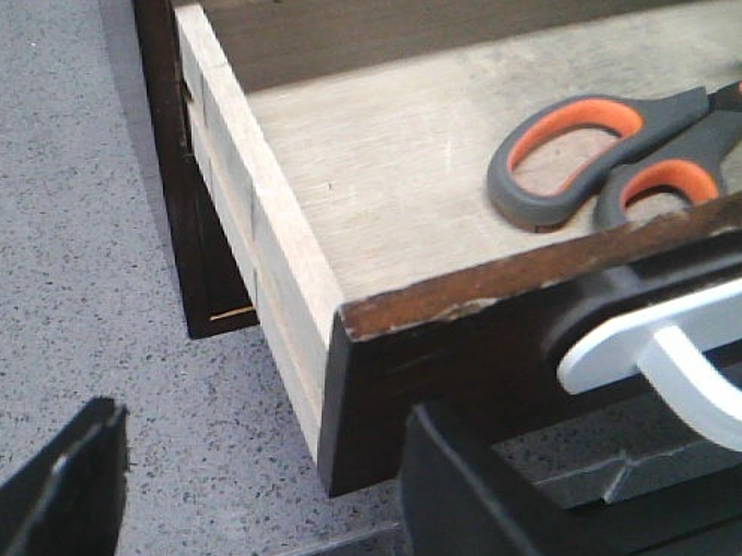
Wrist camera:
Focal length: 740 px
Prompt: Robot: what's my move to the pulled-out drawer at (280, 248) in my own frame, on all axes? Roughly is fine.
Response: Right by 0 centimetres, up by 1 centimetre and forward by 7 centimetres

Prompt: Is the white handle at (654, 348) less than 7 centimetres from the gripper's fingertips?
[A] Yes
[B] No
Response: [B]

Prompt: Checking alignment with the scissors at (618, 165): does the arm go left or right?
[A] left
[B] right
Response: [B]

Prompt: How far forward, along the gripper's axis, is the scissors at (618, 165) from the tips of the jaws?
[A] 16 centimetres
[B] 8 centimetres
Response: [A]

